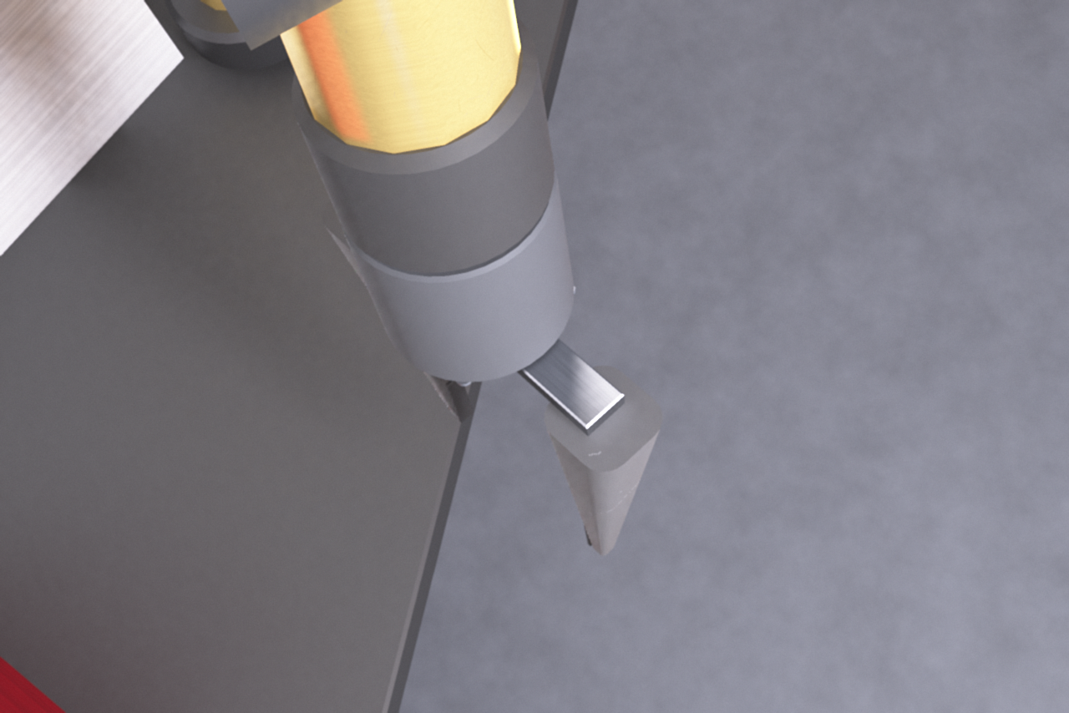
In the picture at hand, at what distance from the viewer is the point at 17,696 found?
21.97 inches

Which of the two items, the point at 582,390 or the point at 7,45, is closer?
the point at 582,390

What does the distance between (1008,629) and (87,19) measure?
976 millimetres

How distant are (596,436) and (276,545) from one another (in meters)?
0.307

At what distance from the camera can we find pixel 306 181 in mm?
660

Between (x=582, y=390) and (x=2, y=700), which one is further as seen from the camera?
(x=2, y=700)

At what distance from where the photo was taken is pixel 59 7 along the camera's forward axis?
59.4 cm

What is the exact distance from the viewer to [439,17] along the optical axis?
0.764ft

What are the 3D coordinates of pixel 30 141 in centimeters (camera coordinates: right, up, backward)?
(-26.5, 11.3, -63.2)

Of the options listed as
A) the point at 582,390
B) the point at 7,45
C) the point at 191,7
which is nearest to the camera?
the point at 582,390

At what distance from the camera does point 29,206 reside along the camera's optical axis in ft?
2.167

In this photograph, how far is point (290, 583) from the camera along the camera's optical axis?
593 mm

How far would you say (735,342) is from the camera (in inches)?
50.04

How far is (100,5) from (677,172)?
817 millimetres

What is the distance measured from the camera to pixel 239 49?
66.1 cm

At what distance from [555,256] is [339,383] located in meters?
0.322

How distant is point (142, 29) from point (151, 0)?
0.215 ft

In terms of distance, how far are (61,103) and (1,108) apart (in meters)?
0.038

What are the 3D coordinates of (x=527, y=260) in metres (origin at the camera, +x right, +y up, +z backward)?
(-0.002, 0.025, -0.306)

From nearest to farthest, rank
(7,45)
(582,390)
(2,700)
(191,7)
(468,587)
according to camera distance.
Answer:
(582,390), (2,700), (7,45), (191,7), (468,587)

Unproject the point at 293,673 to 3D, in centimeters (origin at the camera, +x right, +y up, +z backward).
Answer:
(-11.6, -15.3, -57.9)

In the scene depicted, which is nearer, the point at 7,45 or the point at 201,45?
the point at 7,45

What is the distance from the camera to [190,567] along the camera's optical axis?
23.63 inches
